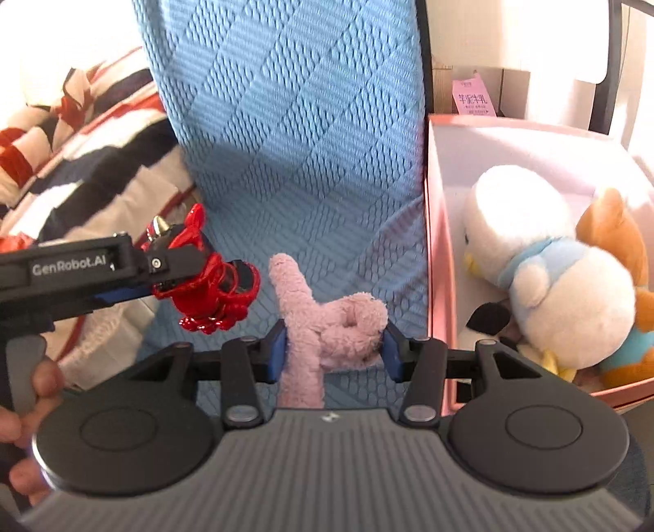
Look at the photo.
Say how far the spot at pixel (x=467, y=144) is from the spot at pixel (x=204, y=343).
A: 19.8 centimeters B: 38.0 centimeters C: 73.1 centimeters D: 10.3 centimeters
B: 38.0 centimeters
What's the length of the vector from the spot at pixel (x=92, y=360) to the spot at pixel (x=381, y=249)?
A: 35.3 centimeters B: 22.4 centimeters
A: 35.3 centimeters
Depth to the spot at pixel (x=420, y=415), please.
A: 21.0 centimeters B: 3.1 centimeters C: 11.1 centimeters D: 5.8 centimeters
D: 5.8 centimeters
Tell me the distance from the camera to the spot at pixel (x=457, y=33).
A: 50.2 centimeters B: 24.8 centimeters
B: 24.8 centimeters
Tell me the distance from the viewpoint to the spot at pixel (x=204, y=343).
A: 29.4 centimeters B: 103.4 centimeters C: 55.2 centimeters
A: 29.4 centimeters
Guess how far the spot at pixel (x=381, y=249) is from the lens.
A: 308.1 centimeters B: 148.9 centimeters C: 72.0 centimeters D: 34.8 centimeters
D: 34.8 centimeters
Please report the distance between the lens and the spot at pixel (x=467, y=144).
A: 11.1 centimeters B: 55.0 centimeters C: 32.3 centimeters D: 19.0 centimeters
C: 32.3 centimeters
